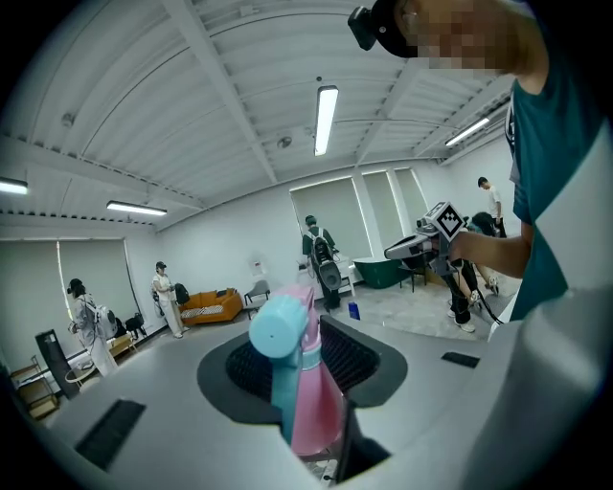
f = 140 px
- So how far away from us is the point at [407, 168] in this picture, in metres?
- About 3.516 metres
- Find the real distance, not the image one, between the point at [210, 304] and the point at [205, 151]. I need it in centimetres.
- About 354.1 centimetres
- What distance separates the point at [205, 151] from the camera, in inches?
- About 67.2 inches
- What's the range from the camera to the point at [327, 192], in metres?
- About 3.539 metres
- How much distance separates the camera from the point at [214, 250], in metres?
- About 3.475 metres
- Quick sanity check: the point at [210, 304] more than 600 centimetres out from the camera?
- No
